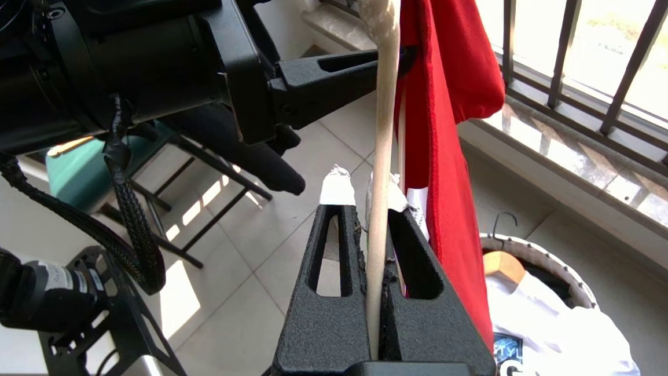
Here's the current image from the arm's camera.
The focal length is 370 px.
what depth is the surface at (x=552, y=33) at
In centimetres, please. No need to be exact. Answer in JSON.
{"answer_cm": 84}
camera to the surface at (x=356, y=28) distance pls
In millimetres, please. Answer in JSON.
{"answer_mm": 1454}
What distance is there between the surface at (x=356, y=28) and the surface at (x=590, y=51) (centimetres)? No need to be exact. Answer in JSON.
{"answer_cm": 86}
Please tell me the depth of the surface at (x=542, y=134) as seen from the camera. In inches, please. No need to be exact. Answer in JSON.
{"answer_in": 39}
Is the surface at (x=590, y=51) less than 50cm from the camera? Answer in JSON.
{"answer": false}
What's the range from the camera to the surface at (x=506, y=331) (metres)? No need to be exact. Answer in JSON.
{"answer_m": 0.74}
